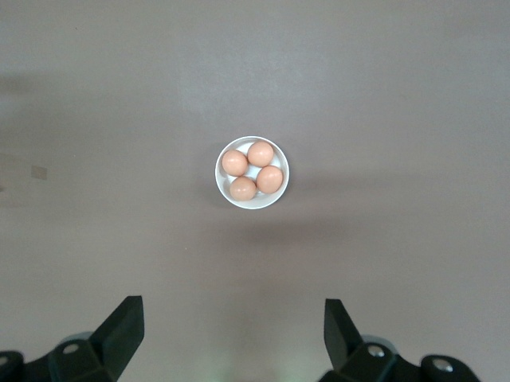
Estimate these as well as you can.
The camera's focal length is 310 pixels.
wrist cam up-down from the gripper axis to the round white bowl seen at (225, 190) ... 0.022 m up.
side offset from the gripper to the round white bowl seen at (225, 190) ... 0.039 m to the left.
the round white bowl seen at (225, 190) distance from viewpoint ... 0.512 m.
